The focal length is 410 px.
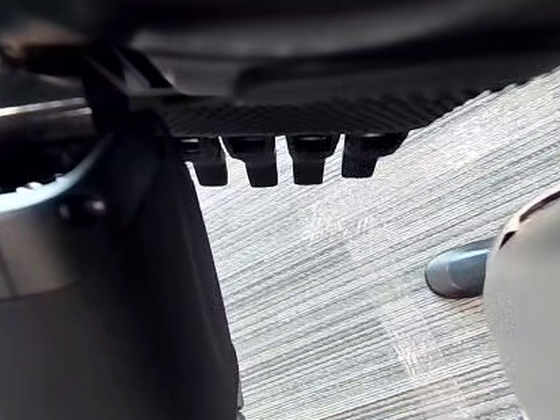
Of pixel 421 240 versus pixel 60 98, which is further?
pixel 421 240

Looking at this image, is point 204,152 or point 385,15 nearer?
point 385,15

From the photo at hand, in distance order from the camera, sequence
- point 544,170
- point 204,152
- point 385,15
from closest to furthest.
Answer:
point 385,15 < point 204,152 < point 544,170

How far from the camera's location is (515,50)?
0.053 meters

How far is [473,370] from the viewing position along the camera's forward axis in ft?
1.716

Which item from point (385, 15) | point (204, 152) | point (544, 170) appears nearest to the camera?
point (385, 15)

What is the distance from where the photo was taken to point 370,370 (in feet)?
1.839

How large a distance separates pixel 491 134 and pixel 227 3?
0.585 m

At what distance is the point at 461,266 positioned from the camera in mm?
519

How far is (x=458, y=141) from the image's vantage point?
1.842 ft

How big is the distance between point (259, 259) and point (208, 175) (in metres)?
0.505

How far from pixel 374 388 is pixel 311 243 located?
0.219m

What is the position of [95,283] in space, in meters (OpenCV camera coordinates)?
(-0.020, 0.008, 0.044)

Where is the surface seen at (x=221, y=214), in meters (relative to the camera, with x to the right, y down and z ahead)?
(-0.093, 0.008, 0.657)

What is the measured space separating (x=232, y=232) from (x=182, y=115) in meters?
0.585

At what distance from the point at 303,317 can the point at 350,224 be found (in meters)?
0.154

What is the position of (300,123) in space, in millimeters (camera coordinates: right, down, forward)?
(4, -15, 73)

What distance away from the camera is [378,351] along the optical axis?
56.0cm

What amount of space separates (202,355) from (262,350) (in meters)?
0.581

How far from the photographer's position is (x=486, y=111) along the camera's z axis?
55.7 cm

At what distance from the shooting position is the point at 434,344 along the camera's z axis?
21.25 inches

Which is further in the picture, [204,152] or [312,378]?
[312,378]

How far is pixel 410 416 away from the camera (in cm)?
54.0
